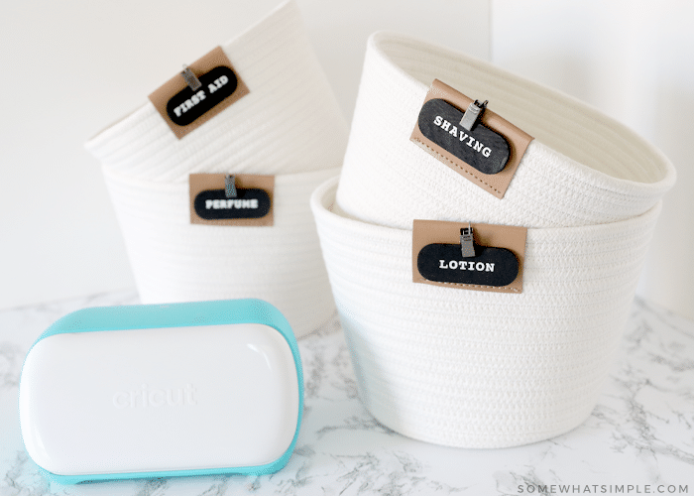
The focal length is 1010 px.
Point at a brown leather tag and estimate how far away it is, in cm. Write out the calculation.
Position in the image: (469, 141)
Edges: (422, 104), (515, 172)
Size in the image = sqrt((515 - 422)^2 + (172 - 104)^2) = 115 px
Real size: about 9.1 cm
Distance from the camera = focal length * real size / size in the image = 1010 * 9.1 / 115 = 79.9 cm
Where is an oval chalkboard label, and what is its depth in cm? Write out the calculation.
Position in the image: (467, 267)
Edges: (416, 261), (518, 269)
Size in the image = sqrt((518 - 416)^2 + (269 - 261)^2) = 102 px
Real size: about 8.3 cm
Distance from the camera = focal length * real size / size in the image = 1010 * 8.3 / 102 = 82.2 cm
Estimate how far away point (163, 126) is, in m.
1.04
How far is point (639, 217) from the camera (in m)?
0.84
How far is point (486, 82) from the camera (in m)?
1.05
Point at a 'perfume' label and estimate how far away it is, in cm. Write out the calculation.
Position in the image: (231, 205)
Edges: (190, 198), (272, 201)
Size in the image = sqrt((272 - 190)^2 + (201 - 198)^2) = 82 px
Real size: about 8.5 cm
Distance from the camera = focal length * real size / size in the image = 1010 * 8.5 / 82 = 104.7 cm
